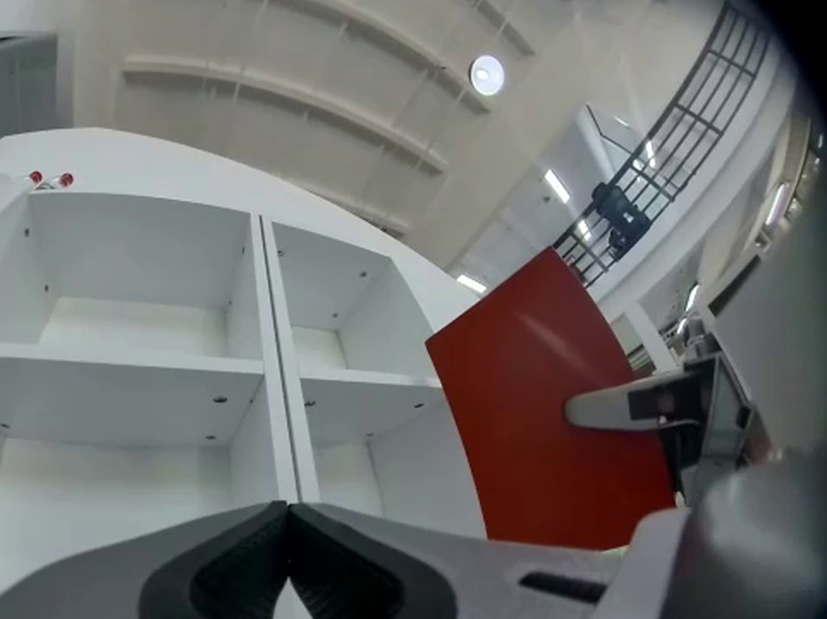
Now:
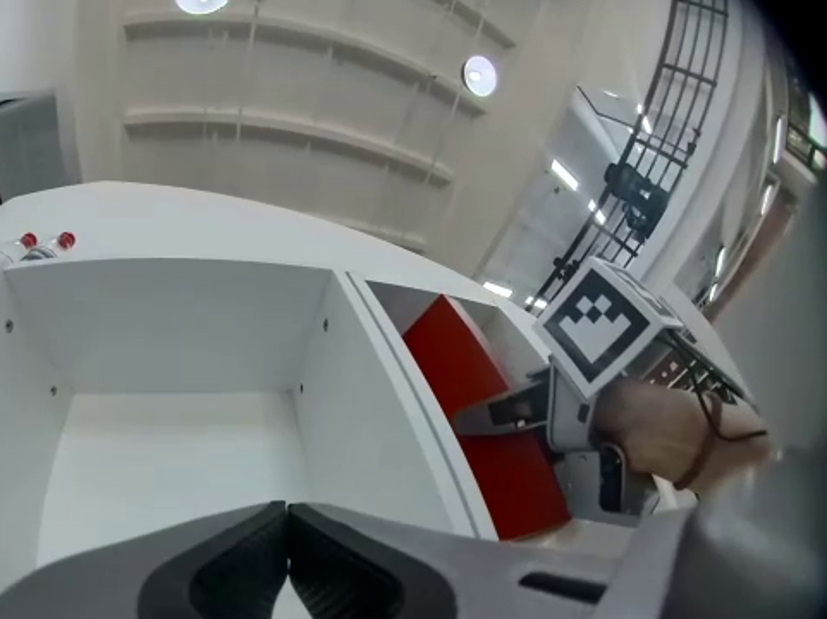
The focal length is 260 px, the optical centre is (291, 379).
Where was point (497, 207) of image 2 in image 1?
[482, 203]
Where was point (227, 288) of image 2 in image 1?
[180, 219]
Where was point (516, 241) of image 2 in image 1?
[496, 239]
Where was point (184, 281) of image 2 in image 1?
[152, 212]
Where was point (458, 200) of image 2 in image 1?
[446, 191]
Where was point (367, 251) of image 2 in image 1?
[329, 220]
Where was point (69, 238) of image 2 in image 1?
[69, 178]
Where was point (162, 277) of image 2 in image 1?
[138, 208]
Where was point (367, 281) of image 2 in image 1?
[274, 222]
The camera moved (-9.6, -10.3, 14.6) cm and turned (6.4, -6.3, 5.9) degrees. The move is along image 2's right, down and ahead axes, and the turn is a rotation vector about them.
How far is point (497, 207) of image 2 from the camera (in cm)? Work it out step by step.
In image 1: (482, 203)
Lens distortion: too large to triangulate
Depth ≈ 319.1 cm
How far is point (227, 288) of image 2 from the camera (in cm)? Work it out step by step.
In image 1: (180, 219)
Lens distortion: too large to triangulate
Depth ≈ 28.3 cm
